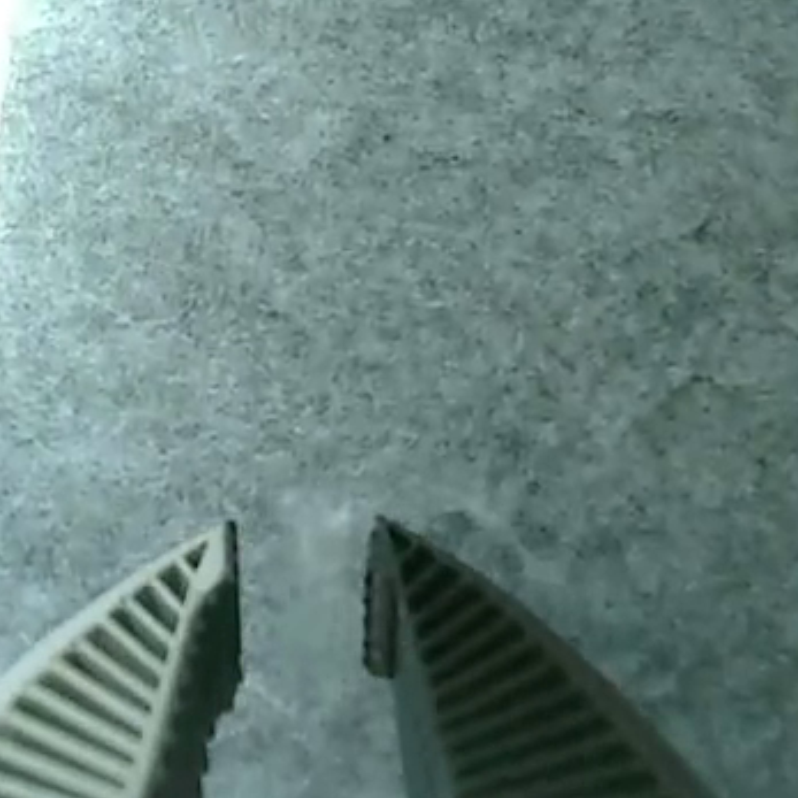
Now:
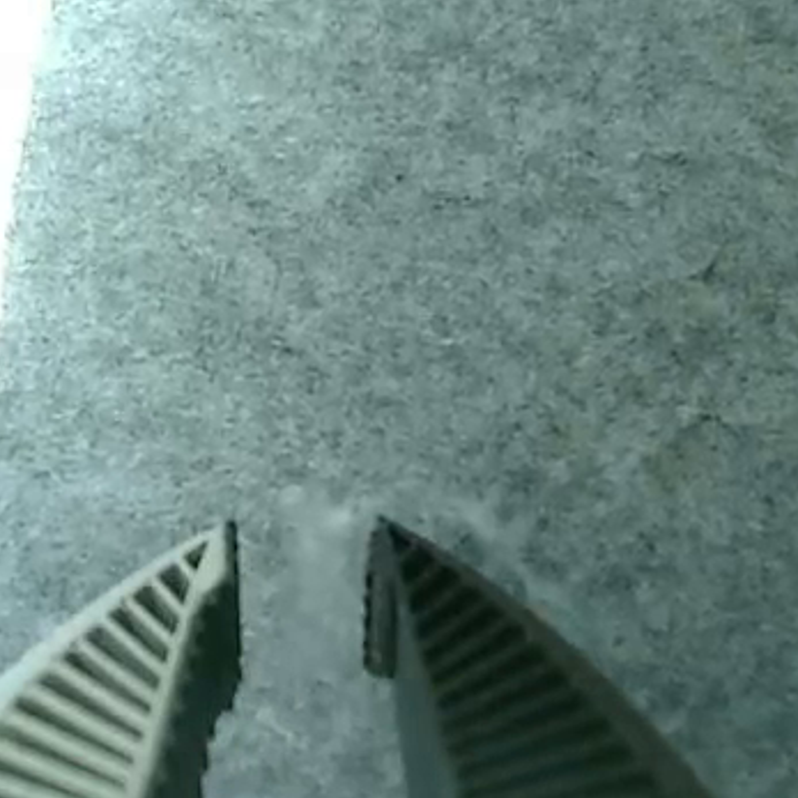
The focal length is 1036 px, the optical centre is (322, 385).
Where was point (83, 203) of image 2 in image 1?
[64, 166]
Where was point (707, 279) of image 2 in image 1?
[698, 238]
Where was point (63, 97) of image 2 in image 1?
[42, 58]
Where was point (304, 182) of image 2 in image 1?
[289, 143]
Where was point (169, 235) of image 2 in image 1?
[151, 198]
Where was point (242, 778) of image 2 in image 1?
[231, 745]
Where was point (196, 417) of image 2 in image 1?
[181, 383]
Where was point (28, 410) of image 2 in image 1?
[10, 377]
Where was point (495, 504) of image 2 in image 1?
[484, 468]
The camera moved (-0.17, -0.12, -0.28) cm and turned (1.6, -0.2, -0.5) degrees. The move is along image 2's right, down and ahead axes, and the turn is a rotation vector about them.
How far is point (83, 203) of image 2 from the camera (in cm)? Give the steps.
In image 1: (64, 166)
Lens distortion: small
Corrected for the turn = (64, 166) rotated by (-1.6, 0.2, 0.5) degrees = (71, 194)
Disparity in x = 71 - 83 = -12 px
Pixels from centre = 71 - 322 = -251 px
Depth = (focal length * move right - pixels from centre * move ahead) / disparity = (1036 * (-0.17) - (-251) * (-0.28)) / (-12) = (-176.12 - 70.28) / (-12) = -246.4 / (-12) = 20.5 cm
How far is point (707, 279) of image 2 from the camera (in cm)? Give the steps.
In image 1: (698, 238)
Lens distortion: small
Corrected for the turn = (698, 238) rotated by (-1.6, 0.2, 0.5) degrees = (702, 271)
Disparity in y = 271 - 279 = -8 px, too small to triangulate
Estimated depth ~ 20.4 cm
